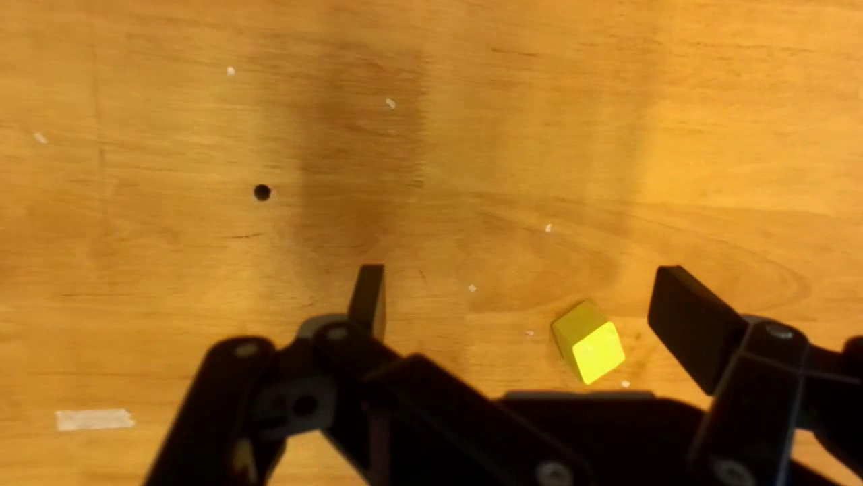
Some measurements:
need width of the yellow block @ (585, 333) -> roughly 36 mm
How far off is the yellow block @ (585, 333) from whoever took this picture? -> roughly 303 mm
